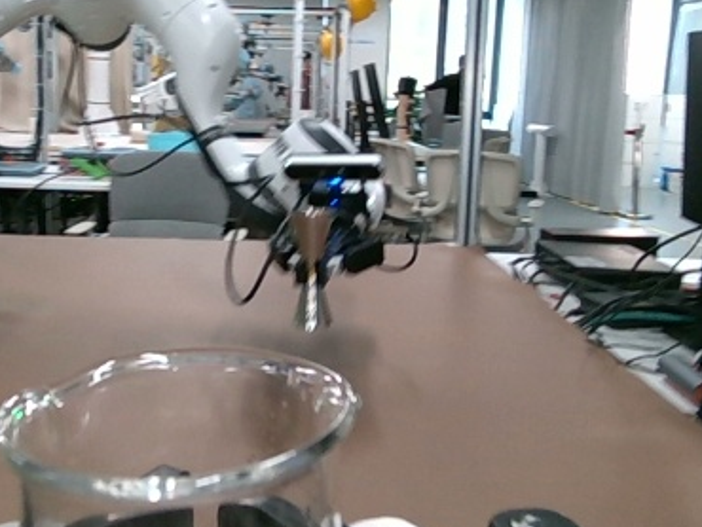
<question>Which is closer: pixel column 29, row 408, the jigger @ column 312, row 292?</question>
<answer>Pixel column 29, row 408.</answer>
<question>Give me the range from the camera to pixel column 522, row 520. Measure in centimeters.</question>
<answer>11.0 cm.</answer>
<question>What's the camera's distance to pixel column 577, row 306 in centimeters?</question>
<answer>125.8 cm.</answer>
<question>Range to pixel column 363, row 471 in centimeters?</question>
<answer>67.7 cm.</answer>
